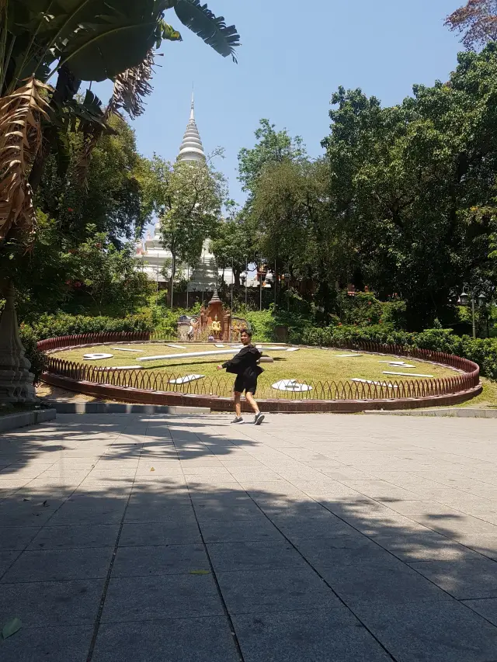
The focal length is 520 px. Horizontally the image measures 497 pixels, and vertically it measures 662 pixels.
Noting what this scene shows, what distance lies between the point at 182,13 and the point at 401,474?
8328 millimetres

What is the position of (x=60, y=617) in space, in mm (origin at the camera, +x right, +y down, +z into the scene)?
(-745, 1138, 2062)

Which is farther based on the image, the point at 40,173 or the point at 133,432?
the point at 40,173

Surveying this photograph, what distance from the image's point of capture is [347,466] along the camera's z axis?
212 inches

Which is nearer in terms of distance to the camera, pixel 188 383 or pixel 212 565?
pixel 212 565

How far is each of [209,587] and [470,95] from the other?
2788cm

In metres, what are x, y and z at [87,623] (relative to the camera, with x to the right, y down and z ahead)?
(-0.63, 1.14, 2.02)

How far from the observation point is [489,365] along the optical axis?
1748cm

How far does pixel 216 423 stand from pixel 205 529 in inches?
260

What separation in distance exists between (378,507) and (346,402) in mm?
9709

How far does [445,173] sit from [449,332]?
8666 mm

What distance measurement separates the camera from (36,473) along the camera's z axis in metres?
4.68

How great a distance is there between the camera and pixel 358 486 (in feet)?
14.6

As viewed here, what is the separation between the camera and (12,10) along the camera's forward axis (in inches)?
272

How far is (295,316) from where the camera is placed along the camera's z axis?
3412 centimetres

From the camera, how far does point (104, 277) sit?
32531 millimetres

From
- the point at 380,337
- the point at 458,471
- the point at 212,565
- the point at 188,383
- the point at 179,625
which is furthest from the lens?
the point at 380,337

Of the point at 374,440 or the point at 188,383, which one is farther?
the point at 188,383

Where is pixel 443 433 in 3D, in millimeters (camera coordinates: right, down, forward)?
(3436, 1804, 9141)

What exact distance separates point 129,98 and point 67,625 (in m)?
10.7

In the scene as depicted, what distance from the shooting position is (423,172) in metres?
25.5

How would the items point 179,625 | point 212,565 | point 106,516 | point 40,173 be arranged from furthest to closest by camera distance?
point 40,173 → point 106,516 → point 212,565 → point 179,625

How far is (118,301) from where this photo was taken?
34781 millimetres
